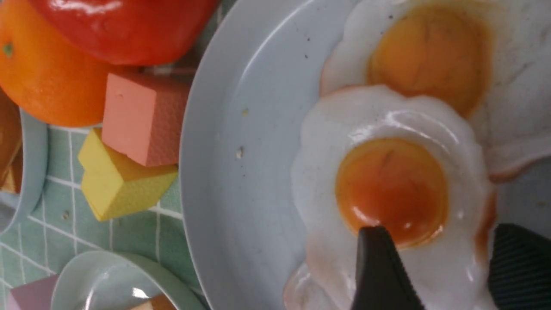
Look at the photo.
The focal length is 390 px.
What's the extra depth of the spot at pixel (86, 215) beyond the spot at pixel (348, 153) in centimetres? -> 14.5 cm
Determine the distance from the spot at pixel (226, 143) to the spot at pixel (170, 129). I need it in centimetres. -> 2.7 cm
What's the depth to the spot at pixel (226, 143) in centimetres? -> 18.6 cm
